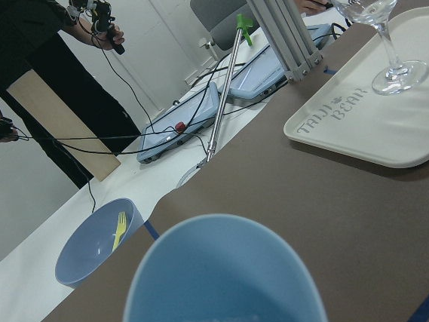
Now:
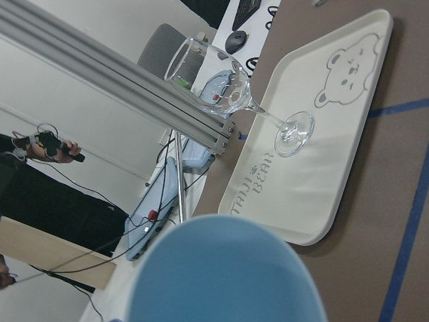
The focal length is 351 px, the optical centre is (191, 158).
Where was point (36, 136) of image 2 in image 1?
[95, 2]
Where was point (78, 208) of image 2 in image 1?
[96, 99]
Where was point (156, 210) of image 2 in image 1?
[185, 123]
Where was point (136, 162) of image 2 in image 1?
[156, 88]
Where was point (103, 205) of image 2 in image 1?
[119, 108]
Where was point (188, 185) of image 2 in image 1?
[226, 113]
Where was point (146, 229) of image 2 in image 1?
[168, 138]
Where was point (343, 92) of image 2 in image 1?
out of view
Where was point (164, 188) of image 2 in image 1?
[200, 107]
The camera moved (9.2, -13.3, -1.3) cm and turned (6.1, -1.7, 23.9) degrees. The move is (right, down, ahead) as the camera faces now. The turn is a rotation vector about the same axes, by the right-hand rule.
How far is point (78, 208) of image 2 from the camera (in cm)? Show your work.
In image 1: (96, 99)
Lens distortion: small
Corrected for the turn = (96, 99) rotated by (-6.1, 1.7, -23.9) degrees = (99, 177)
Shift in y = 177 − 208 = -31 px
Pixels from centre = 177 − 158 = 19 px
Depth = (focal length × move down − pixels from centre × move ahead) / shift = (351 × (-13.3) − 19 × (-1.3)) / (-31) = (-4668.3 − (-24.7)) / (-31) = -4643.6 / (-31) = 149.8 cm
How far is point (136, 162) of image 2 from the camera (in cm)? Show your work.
In image 1: (156, 88)
Lens distortion: small
Corrected for the turn = (156, 88) rotated by (-6.1, 1.7, -23.9) degrees = (149, 143)
Shift in y = 143 − 162 = -19 px
Pixels from centre = 143 − 158 = -15 px
Depth = (focal length × move down − pixels from centre × move ahead) / shift = (351 × (-13.3) − (-15) × (-1.3)) / (-19) = (-4668.3 − 19.5) / (-19) = -4687.8 / (-19) = 246.7 cm
